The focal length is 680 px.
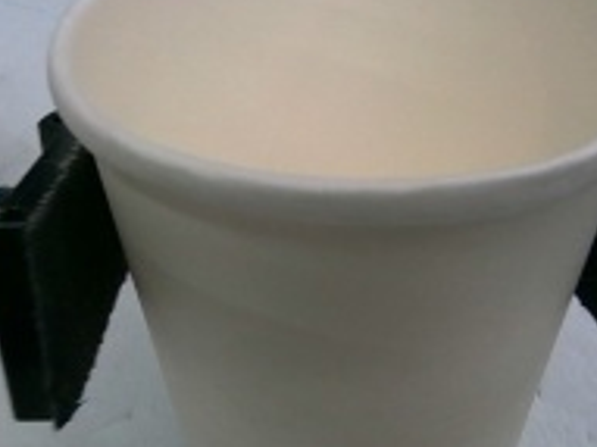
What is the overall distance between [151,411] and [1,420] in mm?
33

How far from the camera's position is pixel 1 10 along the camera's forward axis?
0.25m

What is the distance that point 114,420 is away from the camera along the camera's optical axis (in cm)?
14.7

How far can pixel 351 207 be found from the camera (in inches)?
2.19

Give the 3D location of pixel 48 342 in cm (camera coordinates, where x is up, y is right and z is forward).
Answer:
(-1.3, -2.7, 7.4)

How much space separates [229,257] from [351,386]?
0.02 meters

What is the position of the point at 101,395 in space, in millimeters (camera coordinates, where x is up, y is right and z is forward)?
(-38, -43, 150)

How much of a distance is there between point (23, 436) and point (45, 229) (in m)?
0.09

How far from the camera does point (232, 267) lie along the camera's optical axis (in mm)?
64

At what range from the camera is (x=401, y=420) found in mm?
76

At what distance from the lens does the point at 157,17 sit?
0.09m

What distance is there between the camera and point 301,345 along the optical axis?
6.8cm

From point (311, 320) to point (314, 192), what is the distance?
0.61 inches

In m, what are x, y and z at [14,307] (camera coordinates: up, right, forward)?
(-0.009, -0.030, 0.072)

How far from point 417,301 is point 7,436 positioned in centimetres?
11.6

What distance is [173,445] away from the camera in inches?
5.62

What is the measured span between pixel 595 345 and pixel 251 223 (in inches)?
4.79

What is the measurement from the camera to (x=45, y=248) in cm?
7.2
